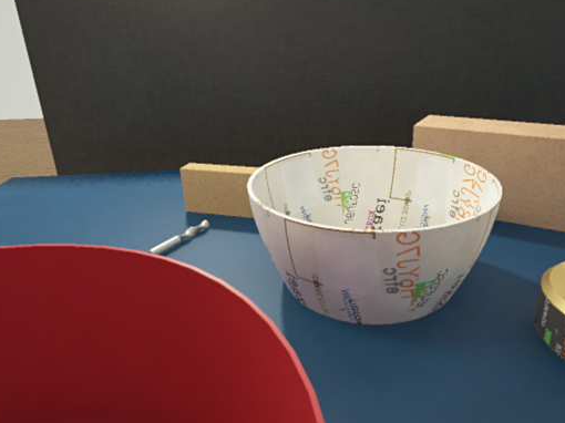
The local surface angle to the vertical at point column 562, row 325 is 0 degrees.
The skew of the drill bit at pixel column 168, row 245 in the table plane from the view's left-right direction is 56 degrees.
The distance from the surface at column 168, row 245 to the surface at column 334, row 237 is 19.5 cm.
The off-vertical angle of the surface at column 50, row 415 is 2 degrees.
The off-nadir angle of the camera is 67 degrees.
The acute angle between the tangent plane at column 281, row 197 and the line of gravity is 15 degrees.
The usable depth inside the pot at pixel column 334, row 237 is 7.3 cm.
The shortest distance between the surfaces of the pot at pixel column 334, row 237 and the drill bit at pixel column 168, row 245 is 9.1 cm.
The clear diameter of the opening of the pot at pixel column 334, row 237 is 17.0 cm.
